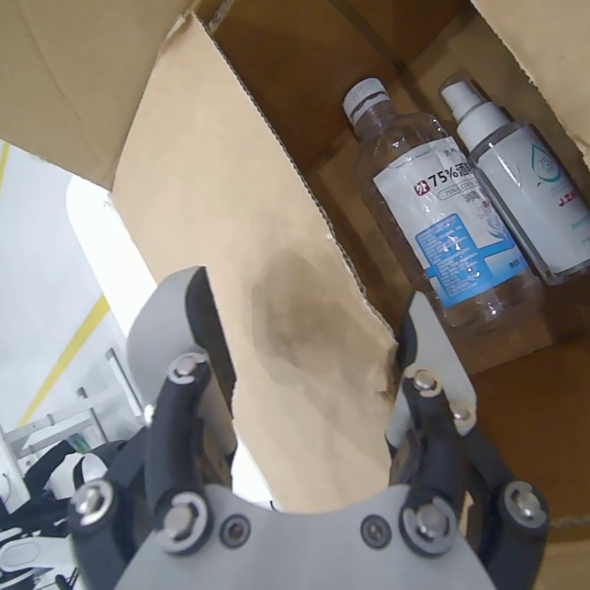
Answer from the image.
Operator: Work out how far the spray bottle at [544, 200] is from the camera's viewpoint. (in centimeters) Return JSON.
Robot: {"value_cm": 17.8}
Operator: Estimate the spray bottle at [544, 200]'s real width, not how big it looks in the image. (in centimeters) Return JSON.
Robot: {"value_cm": 4.2}
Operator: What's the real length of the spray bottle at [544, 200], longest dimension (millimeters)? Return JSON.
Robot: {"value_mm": 138}
